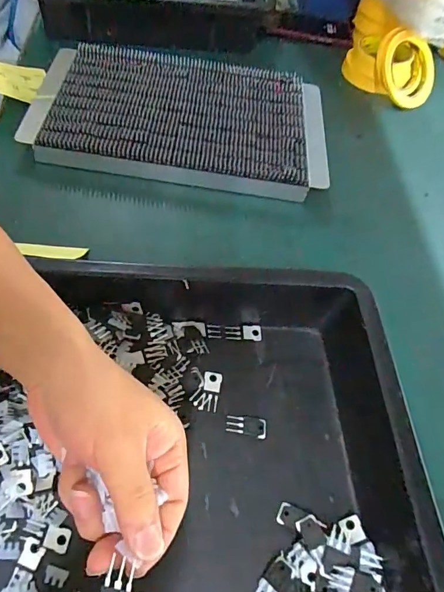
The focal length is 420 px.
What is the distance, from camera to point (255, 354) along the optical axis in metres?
0.399

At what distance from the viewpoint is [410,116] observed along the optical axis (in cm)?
68.7

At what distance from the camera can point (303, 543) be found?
1.052ft

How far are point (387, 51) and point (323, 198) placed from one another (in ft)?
0.973

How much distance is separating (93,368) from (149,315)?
0.431 ft

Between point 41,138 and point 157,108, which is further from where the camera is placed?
point 157,108

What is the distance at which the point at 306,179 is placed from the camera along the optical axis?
0.515 metres

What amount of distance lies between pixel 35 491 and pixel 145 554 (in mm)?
126

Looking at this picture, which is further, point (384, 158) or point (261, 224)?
point (384, 158)

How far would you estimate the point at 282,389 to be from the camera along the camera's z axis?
38.8 cm

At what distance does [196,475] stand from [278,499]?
0.066 metres

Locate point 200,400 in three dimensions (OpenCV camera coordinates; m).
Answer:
(-0.021, 0.090, 0.365)

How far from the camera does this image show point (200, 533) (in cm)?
31.9

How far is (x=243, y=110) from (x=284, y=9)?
0.416 metres

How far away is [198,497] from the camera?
0.330 metres

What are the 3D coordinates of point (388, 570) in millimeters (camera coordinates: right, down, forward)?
(113, 192, 314)

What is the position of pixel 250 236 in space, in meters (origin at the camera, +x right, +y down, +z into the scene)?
(0.031, -0.072, 0.518)

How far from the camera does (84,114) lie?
1.653ft

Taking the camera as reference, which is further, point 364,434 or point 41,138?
point 41,138

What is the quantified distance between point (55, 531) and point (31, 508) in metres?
0.024

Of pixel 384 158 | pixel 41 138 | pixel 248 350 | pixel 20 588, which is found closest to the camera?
pixel 20 588

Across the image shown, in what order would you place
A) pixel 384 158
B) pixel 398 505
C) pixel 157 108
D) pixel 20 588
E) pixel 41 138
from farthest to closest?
pixel 384 158, pixel 157 108, pixel 41 138, pixel 398 505, pixel 20 588

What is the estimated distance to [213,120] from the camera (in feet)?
1.782
